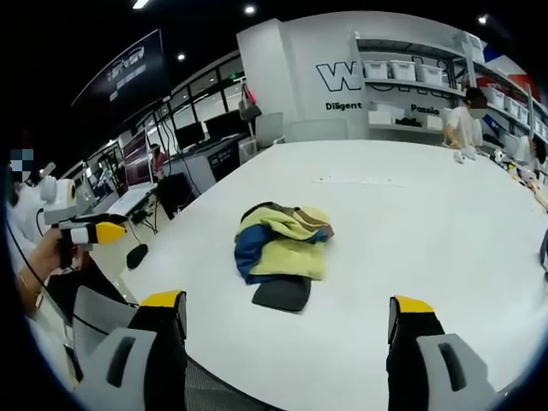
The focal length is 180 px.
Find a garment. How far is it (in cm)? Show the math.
Position in the image: (280, 240)
Opposite edges: (236, 243), (324, 243)
Size in pixels = 324 − 236 = 88 px
Physical size ≈ 17.0 cm
Distance from the camera = focal length × physical size / size in pixels = 180 × 17.0 / 88 = 34.8 cm
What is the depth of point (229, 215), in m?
0.520
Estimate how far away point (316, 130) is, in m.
1.143
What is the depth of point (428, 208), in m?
0.355
